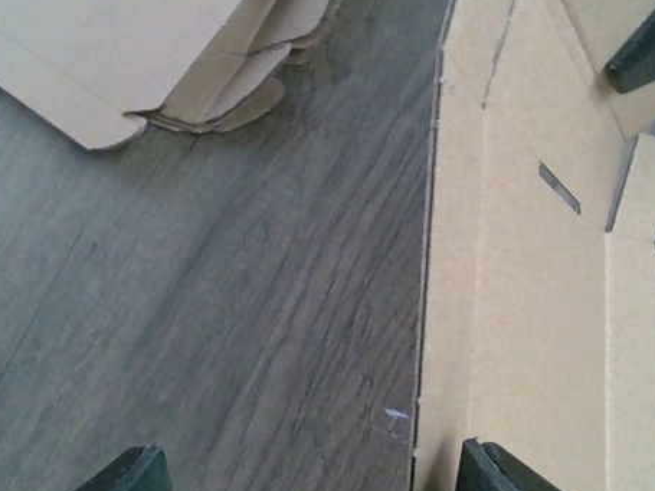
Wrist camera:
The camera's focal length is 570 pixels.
| viewer distance to the spot at (480, 185) (cm) | 11.9 |
| deeper object, the spot at (435, 291) vs the spot at (58, 19) | spot at (58, 19) |
| the spot at (231, 274) distance from viewpoint (cm) | 32.0 |
